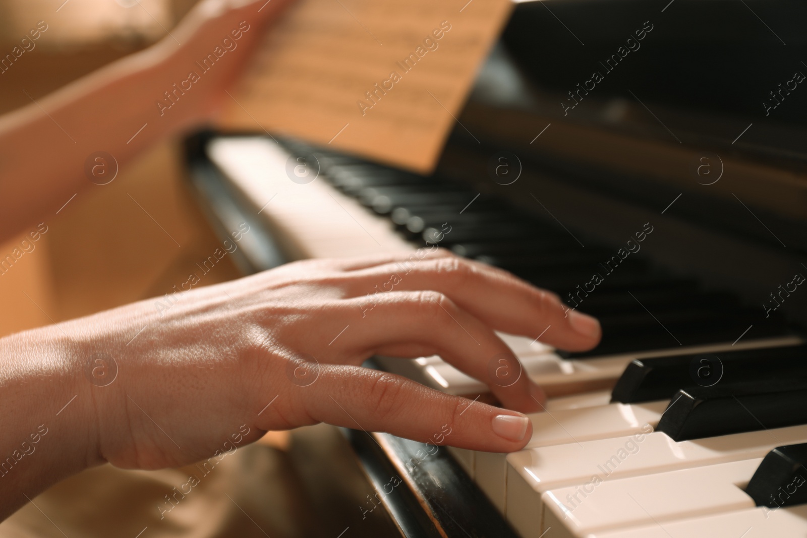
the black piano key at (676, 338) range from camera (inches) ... 14.2
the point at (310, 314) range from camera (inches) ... 13.2
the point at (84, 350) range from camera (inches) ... 13.4
